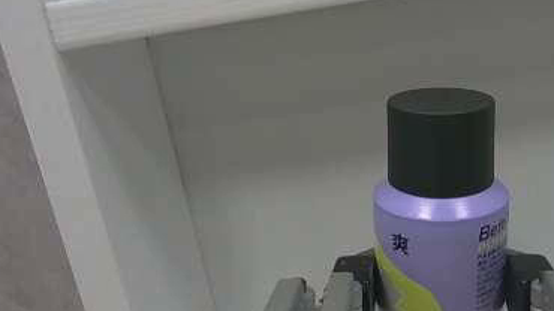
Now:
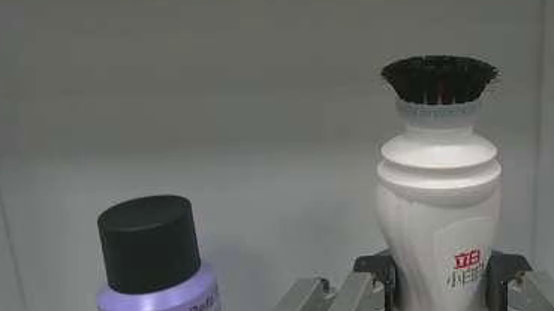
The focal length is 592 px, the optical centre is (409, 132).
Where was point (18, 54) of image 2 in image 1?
[202, 85]
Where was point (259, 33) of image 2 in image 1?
[403, 43]
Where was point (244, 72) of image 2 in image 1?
[393, 79]
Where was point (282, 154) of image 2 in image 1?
hidden
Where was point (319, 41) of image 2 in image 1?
[456, 44]
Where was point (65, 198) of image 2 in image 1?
[245, 209]
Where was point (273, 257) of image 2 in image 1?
hidden
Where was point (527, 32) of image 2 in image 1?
out of view
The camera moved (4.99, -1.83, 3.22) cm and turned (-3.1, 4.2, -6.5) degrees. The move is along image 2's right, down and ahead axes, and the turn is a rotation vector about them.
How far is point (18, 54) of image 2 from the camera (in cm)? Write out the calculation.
Match in image 1: (202, 85)
Lens distortion: small
Without the rotation = (202, 85) rotated by (3.1, -4.2, 6.5) degrees = (159, 24)
Parallax in x = 159 - 18 = 141 px
Pixels from centre = 159 - 409 = -250 px
Depth = (focal length × move right - pixels from centre × move ahead) / parallax = (592 × 4.99 - (-250) × 3.22) / 141 = (2954.08 - (-805)) / 141 = 3759.08 / 141 = 26.7 cm
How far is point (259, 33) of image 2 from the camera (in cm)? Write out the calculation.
Match in image 1: (403, 43)
Lens distortion: small
Without the rotation = (403, 43) rotated by (3.1, -4.2, 6.5) degrees = (371, 7)
Parallax in x = 371 - 259 = 112 px
Pixels from centre = 371 - 409 = -38 px
Depth = (focal length × move right - pixels from centre × move ahead) / parallax = (592 × 4.99 - (-38) × 3.22) / 112 = (2954.08 - (-122.36)) / 112 = 3076.44 / 112 = 27.5 cm
